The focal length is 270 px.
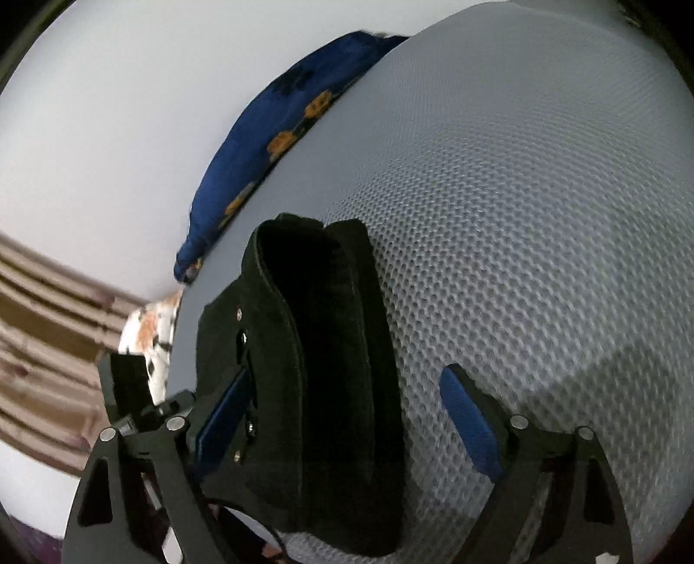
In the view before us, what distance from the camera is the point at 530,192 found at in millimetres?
105

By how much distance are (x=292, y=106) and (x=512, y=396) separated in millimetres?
468

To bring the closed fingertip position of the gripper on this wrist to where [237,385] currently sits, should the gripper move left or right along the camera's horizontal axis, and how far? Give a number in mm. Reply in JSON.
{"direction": "left", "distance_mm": 44}

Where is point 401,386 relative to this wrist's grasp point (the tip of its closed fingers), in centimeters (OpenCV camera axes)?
(2.8, 1.0, 0.0)

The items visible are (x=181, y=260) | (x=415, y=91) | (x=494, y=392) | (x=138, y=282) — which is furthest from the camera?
(x=138, y=282)

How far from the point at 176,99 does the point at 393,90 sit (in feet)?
1.526

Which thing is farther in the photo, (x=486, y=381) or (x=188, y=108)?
(x=188, y=108)

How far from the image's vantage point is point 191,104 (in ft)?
1.267

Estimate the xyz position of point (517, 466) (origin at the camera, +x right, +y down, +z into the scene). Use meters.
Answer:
(0.045, 0.045, 0.048)

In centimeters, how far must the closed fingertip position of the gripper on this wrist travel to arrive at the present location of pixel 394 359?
2.6

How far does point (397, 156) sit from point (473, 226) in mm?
106

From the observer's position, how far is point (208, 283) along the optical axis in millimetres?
540

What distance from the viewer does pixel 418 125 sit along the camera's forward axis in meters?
0.189

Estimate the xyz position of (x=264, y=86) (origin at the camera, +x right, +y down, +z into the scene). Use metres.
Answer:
(-0.157, -0.404, 0.383)

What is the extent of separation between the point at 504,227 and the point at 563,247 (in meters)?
0.033

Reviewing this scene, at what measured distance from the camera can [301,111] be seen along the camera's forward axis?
36.1 cm

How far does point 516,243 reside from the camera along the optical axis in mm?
106

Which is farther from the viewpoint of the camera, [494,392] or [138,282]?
[138,282]

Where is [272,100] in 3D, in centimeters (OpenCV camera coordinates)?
(-12.3, -33.0, 35.3)

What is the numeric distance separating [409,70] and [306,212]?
227mm

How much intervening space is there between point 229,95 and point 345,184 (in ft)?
1.325

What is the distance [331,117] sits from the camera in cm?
34.4

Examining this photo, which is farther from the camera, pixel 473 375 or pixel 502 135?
pixel 502 135

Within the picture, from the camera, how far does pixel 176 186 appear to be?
22.27 inches

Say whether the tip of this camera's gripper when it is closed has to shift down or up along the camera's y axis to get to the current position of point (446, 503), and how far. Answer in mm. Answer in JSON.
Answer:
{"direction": "down", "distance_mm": 57}

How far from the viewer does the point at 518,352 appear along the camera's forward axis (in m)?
0.092

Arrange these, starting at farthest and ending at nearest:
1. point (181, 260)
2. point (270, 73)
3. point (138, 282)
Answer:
point (138, 282) → point (181, 260) → point (270, 73)
